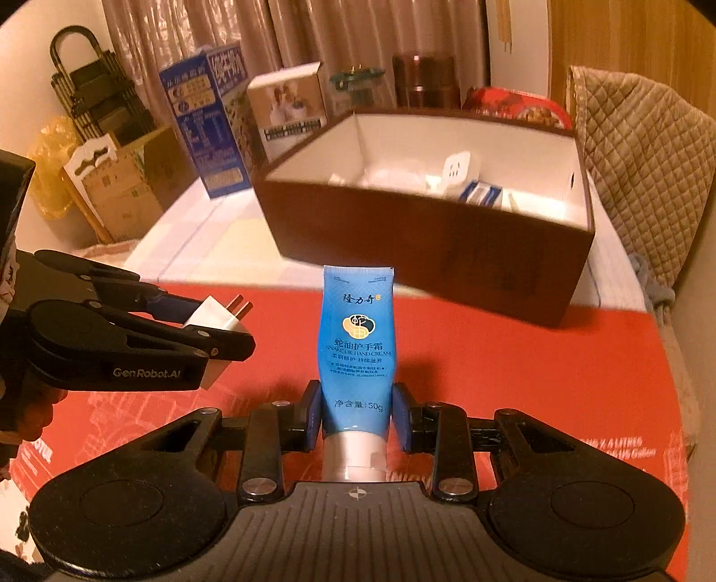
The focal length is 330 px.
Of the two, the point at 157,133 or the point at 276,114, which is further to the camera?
the point at 157,133

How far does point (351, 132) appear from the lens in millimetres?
473

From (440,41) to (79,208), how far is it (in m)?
1.688

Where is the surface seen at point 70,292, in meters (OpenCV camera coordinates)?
(-0.136, -0.008, 0.116)

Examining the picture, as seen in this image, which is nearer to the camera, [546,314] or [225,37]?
[546,314]

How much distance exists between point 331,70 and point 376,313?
1455mm

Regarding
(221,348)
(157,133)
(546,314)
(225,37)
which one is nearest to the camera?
(221,348)

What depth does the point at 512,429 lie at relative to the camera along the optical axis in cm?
7.7

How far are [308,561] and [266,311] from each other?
34.0cm

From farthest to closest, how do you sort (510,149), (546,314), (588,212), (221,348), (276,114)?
(276,114) > (510,149) > (546,314) > (588,212) > (221,348)

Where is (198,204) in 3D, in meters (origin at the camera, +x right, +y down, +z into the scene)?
(-0.310, -0.206, 0.578)

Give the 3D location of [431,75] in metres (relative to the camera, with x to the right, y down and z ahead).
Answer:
(0.116, -0.366, 0.421)

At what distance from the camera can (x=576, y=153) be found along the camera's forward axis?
12.15 inches

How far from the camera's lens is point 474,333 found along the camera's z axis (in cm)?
29.9

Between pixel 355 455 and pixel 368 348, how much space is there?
0.051 metres

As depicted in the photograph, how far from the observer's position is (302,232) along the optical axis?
14.14 inches

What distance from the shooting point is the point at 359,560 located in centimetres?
4.0

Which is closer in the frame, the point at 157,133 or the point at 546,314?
the point at 546,314

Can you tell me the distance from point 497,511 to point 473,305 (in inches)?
11.33

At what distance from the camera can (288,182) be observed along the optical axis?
309mm

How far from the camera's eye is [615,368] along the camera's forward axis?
0.240 metres

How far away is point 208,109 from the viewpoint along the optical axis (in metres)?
0.441
